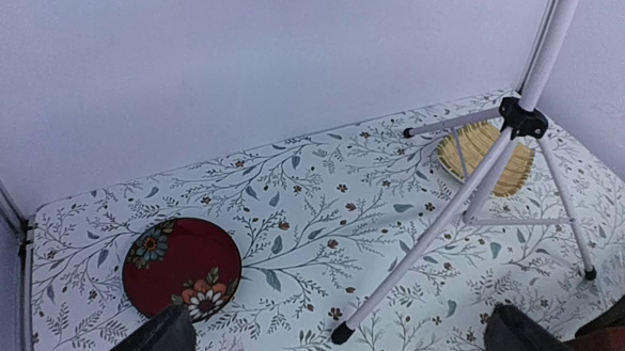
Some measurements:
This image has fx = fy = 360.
Operator: If the red disc were dragged vertically to the bottom of the photo, would the bottom-left quarter contain it?
A. no B. yes
Robot: B
Operator: Pushing the red disc leftward: does that bring it nearer the image centre?
A. yes B. no
Robot: B
